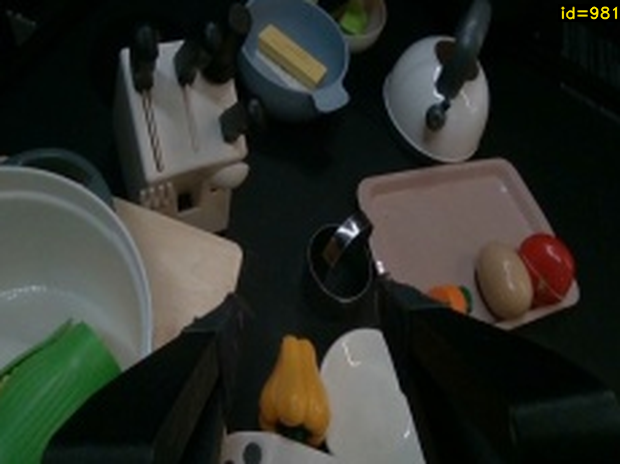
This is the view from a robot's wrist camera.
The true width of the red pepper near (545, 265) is 35 millimeters.
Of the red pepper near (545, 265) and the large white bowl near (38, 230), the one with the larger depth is the red pepper.
